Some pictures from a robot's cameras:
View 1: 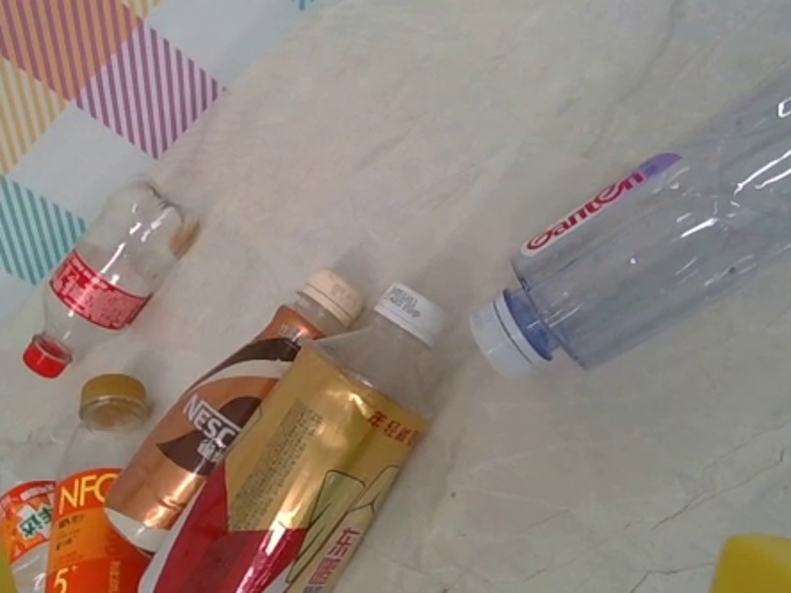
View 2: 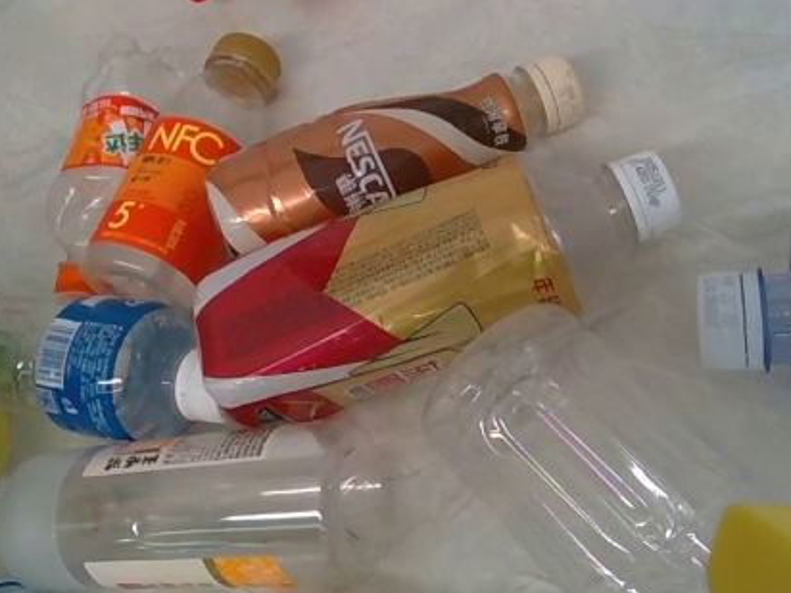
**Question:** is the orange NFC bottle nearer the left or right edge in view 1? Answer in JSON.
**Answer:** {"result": "left"}

